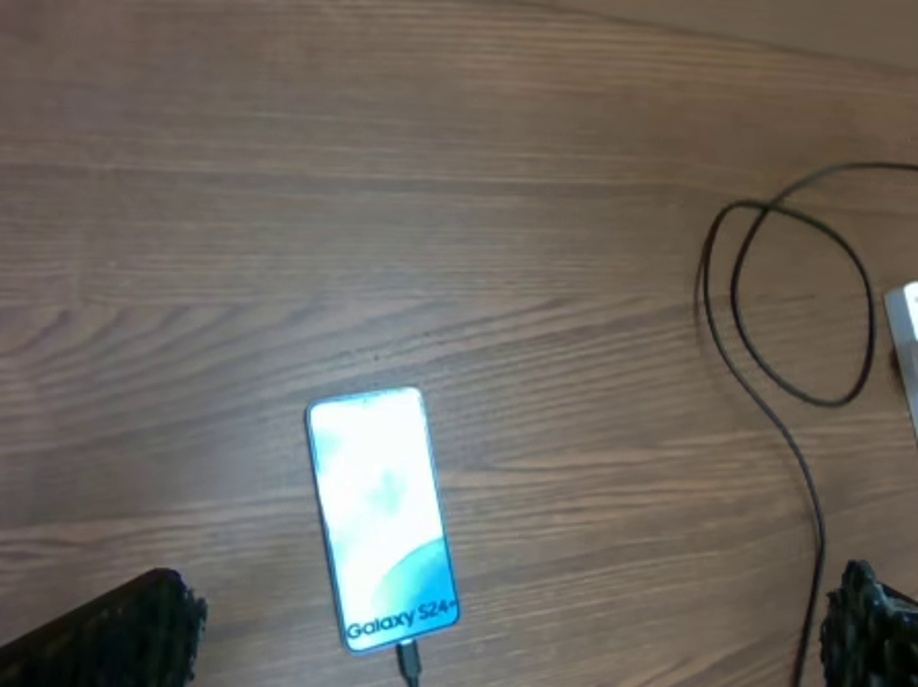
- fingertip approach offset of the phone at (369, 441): 29.7 cm
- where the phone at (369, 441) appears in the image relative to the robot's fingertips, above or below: Above
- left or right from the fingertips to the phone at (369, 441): Left
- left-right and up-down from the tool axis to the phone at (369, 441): 9.7 cm to the left, then 15.9 cm down
